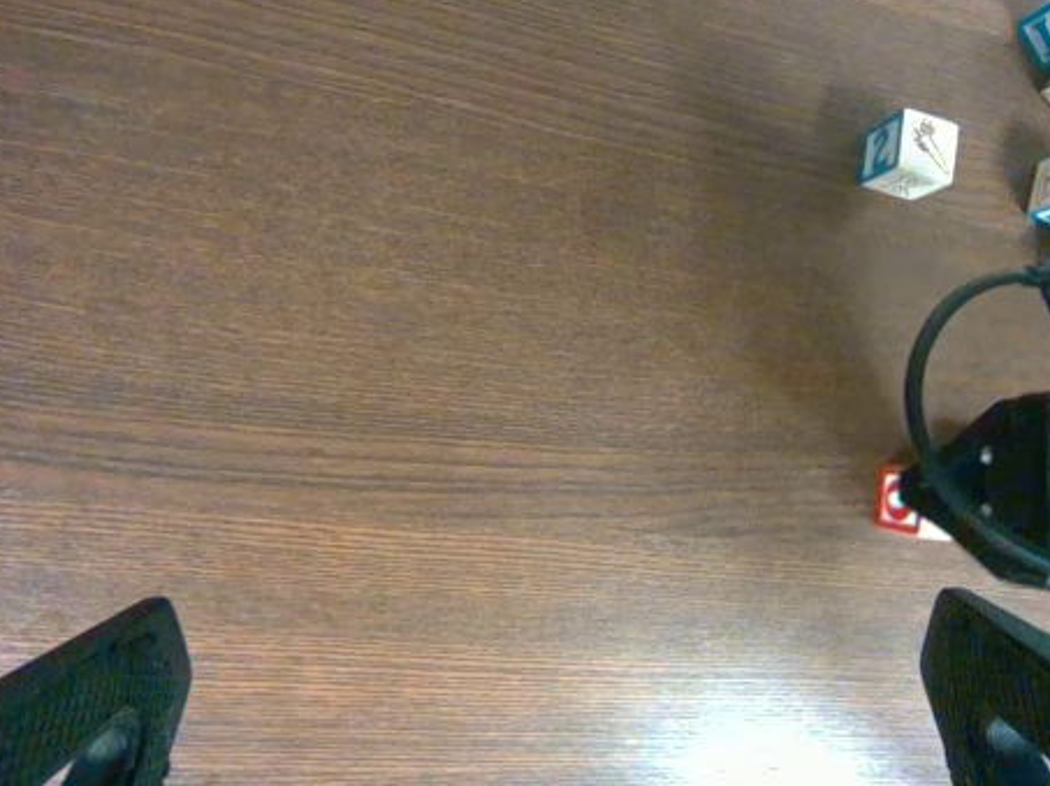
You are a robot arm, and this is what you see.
(1) With x growing to the right, is centre_x minus the blue-sided block near column 909, row 154's x less than zero?
Solution: yes
(2) If the photo were flipped upside down, which of the blue-sided block near column 909, row 154 or the red block near column 898, row 501 would end up nearer the bottom edge?
Solution: the blue-sided block
(3) If you had to point to where the blue-sided block near column 909, row 154 isn't, would you point right or left of centre?
Solution: left
